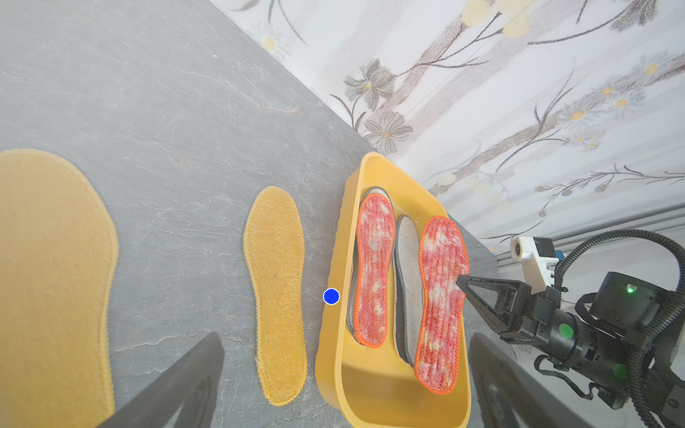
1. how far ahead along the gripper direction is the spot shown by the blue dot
15.5 cm
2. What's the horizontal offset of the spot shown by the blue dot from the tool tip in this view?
2.0 cm left
